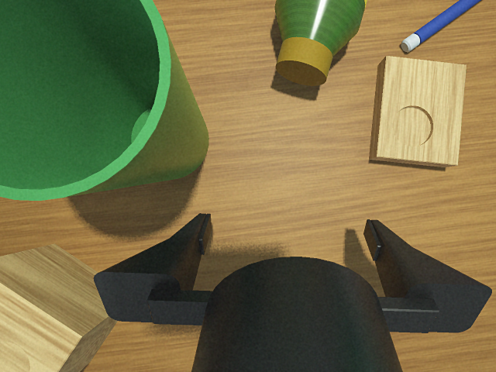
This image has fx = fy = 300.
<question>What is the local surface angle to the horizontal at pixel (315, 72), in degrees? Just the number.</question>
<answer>89</answer>
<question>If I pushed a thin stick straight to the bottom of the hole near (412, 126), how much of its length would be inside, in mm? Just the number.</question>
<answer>3</answer>
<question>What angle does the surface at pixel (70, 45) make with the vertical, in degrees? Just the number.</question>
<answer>6</answer>
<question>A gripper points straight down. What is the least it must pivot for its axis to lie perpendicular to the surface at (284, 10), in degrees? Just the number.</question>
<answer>63</answer>
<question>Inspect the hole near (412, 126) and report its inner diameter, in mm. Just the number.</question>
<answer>25</answer>
